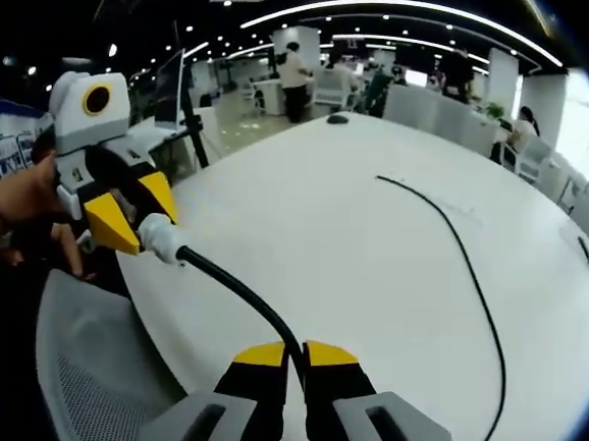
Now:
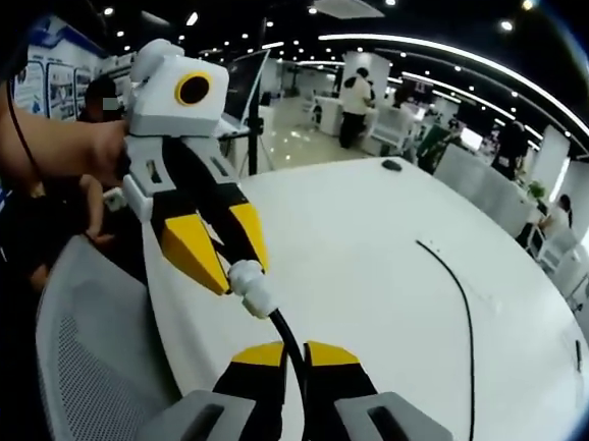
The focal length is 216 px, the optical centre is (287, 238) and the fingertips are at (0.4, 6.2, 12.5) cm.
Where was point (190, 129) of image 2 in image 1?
[104, 134]
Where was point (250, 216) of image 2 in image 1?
[158, 182]
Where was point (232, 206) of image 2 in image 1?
[141, 177]
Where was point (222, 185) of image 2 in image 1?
[135, 166]
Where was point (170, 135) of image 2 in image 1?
[90, 145]
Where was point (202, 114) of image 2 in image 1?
[111, 117]
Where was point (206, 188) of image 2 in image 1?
[121, 174]
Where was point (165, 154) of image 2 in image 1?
[87, 159]
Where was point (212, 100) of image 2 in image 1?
[115, 102]
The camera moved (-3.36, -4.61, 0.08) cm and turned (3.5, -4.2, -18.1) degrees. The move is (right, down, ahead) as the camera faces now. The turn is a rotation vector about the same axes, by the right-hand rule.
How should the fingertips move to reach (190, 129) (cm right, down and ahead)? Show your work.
Match in image 1: (104, 134)
Lens distortion: too large to triangulate
Depth by eye ~ 13.8 cm
Right of the camera ~ -7.5 cm
Down from the camera ~ -8.3 cm
Offset = (right, down, depth) - fingertips = (-7.5, -8.3, 13.8) - (0.4, 6.2, 12.5) = (-7.9, -14.5, 1.3) cm
If I closed now, would that point be between the fingertips? no
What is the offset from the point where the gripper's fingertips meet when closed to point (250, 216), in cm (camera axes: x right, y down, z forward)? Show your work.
Match in image 1: (158, 182)
Lens distortion: too large to triangulate
Depth by eye ~ 13.8 cm
Right of the camera = (x - centre x) * depth / focal length = (250 - 287) * 13.8 / 216 = -2.4 cm
Down from the camera = (y - centre y) * depth / focal length = (216 - 238) * 13.8 / 216 = -1.4 cm
Offset = (right, down, depth) - fingertips = (-2.4, -1.4, 13.8) - (0.4, 6.2, 12.5) = (-2.8, -7.6, 1.3) cm
If I closed now, would that point be between the fingertips? no
